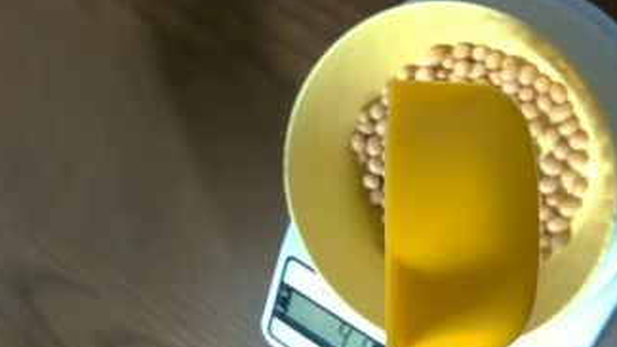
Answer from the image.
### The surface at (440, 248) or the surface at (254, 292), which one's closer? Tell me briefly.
That would be the surface at (440, 248).

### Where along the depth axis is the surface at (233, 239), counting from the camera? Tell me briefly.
The depth is 0.365 m.

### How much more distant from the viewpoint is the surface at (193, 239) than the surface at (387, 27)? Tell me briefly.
0.169 m more distance.

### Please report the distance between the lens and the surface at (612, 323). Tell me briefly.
Maybe 0.255 m.

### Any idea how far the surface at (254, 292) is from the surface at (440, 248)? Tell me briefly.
Estimated: 0.282 m.

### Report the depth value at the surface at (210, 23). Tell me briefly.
About 0.352 m from the camera.

